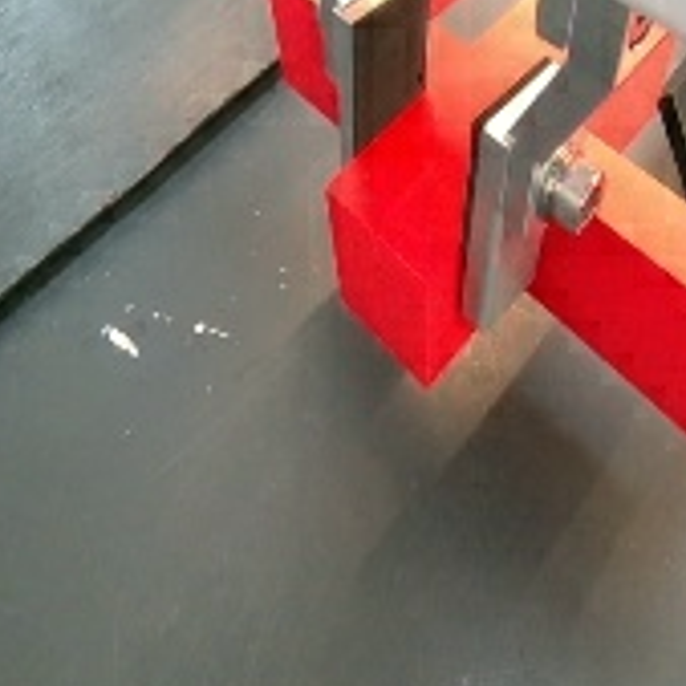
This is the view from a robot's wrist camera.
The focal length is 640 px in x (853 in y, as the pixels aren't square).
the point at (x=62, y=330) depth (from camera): 0.232 metres
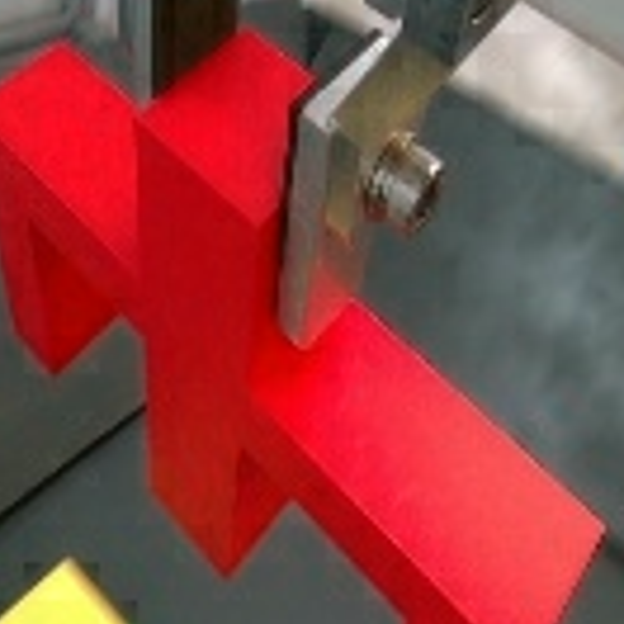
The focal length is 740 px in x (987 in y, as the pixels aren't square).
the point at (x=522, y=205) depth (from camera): 0.679 metres
